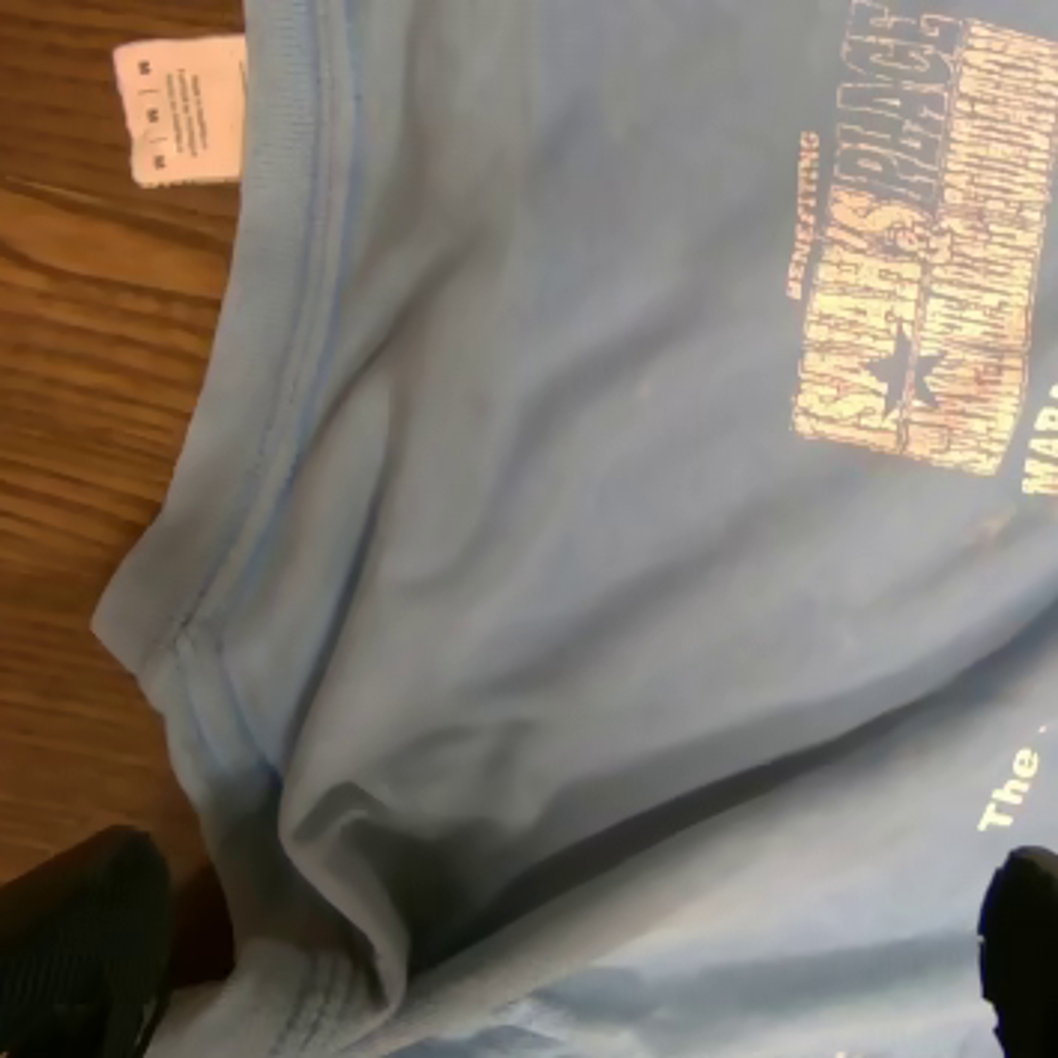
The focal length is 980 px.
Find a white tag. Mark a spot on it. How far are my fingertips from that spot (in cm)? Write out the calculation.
Where the fingertips would meet: pixel (573, 884), depth ≈ 9.5 cm
White tag: pixel (177, 109), depth ≈ 18.5 cm
Ahead = object depth - fingertip depth = 18.5 - 9.5 = 9.0 cm
Right of the fingertips ≈ -7.7 cm
Down from the fingertips ≈ -11.7 cm
Total distance = √(ahead² + right² + down²) = √(9.0² + (-7.7)² + (-11.7)²) = 16.6 cm
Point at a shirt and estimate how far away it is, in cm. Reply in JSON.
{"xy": [760, 599], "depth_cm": 21.4}
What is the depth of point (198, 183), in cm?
18.8
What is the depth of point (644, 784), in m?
0.217
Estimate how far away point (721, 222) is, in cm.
20.1
